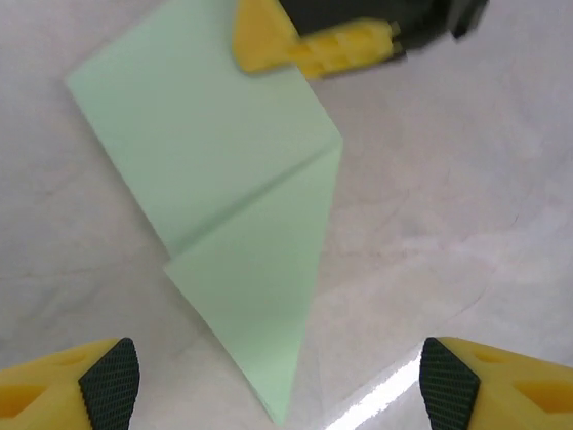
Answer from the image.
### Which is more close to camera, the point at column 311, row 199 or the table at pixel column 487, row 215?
the point at column 311, row 199

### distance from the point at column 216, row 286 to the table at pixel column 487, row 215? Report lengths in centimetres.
about 16.6 cm

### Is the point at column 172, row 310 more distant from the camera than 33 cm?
nope

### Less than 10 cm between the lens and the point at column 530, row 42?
nope

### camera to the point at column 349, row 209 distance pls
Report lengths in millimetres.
about 222 mm

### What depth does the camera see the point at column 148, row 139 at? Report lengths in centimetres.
about 18.0 cm

